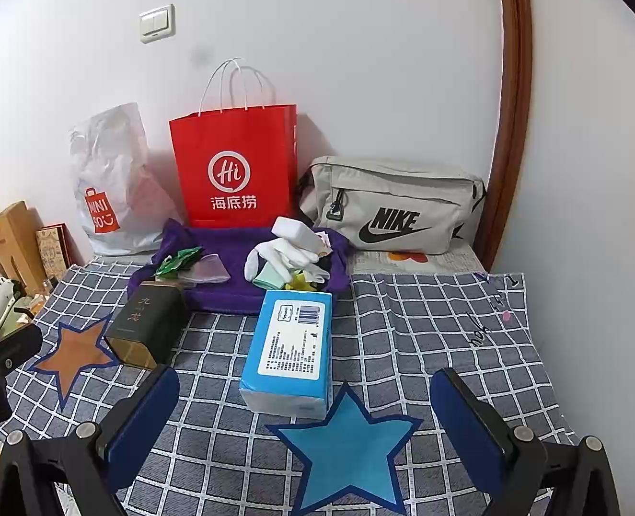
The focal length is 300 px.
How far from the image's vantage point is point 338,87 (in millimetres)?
550

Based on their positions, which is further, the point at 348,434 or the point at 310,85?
the point at 310,85

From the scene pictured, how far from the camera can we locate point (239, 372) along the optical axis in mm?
344

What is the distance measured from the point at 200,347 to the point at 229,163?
33.6cm

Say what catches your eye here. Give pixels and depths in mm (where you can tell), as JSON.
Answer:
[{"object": "green packet", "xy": [178, 260], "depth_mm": 486}, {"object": "purple towel", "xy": [227, 289]}, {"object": "dark tea tin", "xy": [146, 324], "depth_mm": 326}, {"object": "blue tissue pack", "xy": [292, 350], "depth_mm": 309}]

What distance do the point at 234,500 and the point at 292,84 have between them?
0.69 metres

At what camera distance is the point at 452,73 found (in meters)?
0.51

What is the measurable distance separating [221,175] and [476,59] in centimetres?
62.4

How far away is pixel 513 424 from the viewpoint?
0.26 metres

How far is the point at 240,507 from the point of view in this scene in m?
0.20

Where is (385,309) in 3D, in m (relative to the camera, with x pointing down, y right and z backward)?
(0.077, 0.103, -0.432)

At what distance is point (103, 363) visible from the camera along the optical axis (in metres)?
0.33

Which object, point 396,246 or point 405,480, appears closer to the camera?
point 405,480

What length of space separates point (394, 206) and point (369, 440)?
40.7cm

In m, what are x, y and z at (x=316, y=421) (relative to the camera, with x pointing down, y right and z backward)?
(0.180, 0.000, -0.289)

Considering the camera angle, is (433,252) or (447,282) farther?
(433,252)

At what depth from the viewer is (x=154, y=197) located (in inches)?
20.92

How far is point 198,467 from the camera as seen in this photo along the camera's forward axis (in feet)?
0.76
